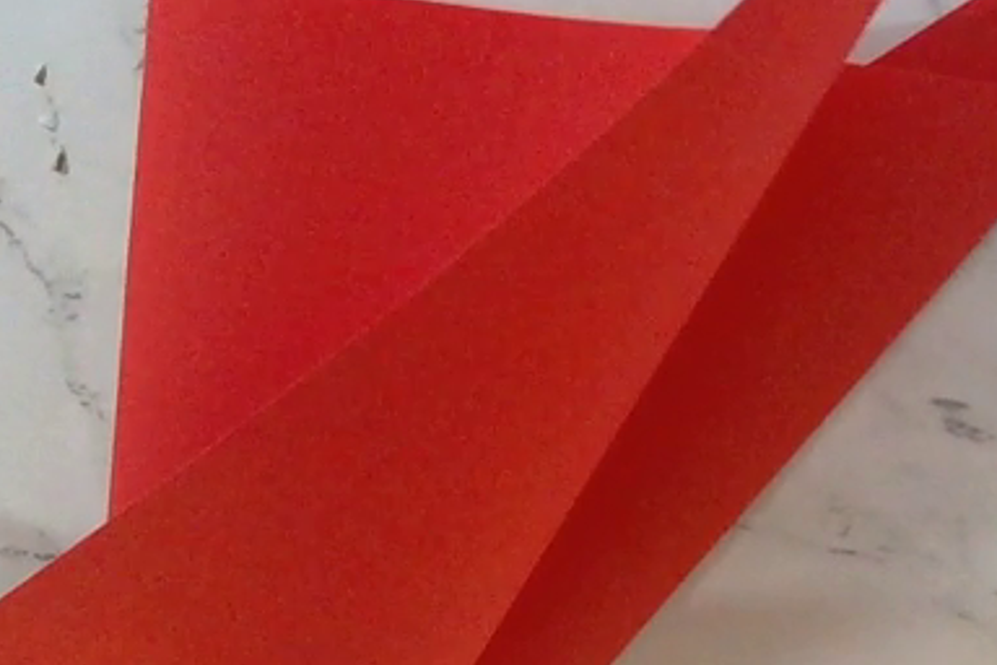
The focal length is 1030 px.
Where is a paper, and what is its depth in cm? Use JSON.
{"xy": [497, 294], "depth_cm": 7.5}
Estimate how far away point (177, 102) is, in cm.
10.5
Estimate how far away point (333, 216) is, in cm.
9.7
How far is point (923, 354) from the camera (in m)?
0.082
